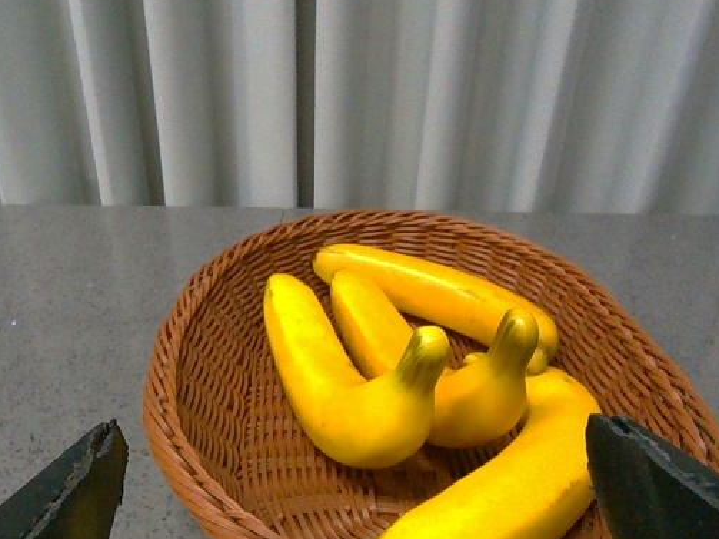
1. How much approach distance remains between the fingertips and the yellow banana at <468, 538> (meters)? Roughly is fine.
Approximately 0.06 m.
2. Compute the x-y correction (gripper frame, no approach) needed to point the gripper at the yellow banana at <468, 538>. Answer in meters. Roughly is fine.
Right 0.06 m, then down 0.11 m.
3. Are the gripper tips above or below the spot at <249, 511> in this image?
Above.
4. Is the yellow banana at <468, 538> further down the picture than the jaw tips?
Yes.
